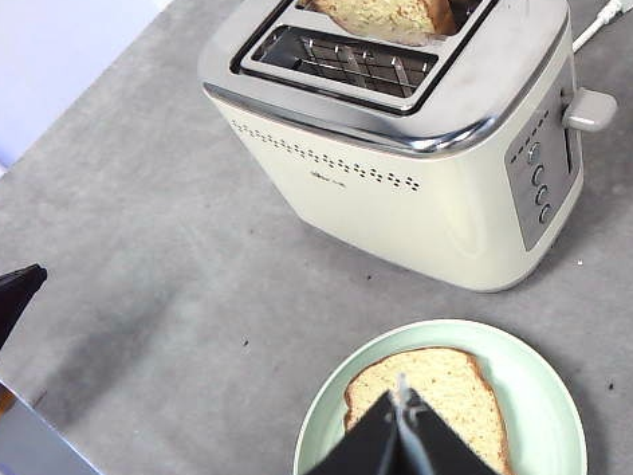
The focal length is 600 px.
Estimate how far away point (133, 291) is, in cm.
60.0
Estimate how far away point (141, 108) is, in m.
0.756
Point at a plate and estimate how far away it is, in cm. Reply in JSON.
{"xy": [538, 408], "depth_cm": 41.9}
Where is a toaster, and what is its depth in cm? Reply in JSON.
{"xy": [431, 153], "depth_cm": 33.4}
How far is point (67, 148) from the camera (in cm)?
75.8
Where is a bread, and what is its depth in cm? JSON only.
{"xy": [400, 6], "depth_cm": 39.2}
